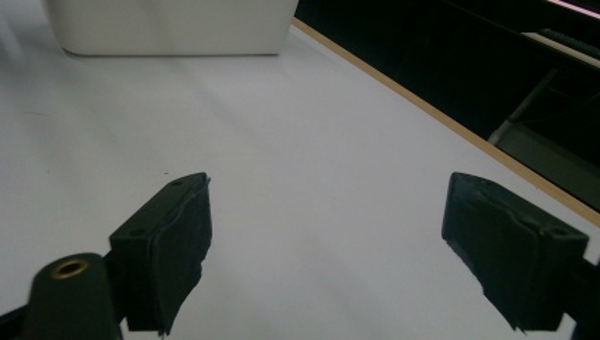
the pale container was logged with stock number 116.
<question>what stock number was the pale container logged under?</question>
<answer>it was logged under stock number 116.</answer>
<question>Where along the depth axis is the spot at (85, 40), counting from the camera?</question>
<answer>Roughly 28.7 cm.</answer>
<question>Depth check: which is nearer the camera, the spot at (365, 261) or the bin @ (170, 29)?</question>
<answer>The spot at (365, 261).</answer>
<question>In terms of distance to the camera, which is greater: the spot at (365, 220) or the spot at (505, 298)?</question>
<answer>The spot at (365, 220).</answer>
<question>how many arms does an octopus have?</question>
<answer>an octopus has eight arms.</answer>
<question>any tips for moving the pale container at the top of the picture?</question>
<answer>grip it firmly, keep it level</answer>
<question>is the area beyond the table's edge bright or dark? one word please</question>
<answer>dark</answer>
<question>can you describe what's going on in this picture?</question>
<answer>two dark gripper fingers are held apart over a mostly bare white surface. the lower part of a pale container shows at the top left, and the surface has a tan edge on the right. past that edge it's mostly dark.</answer>
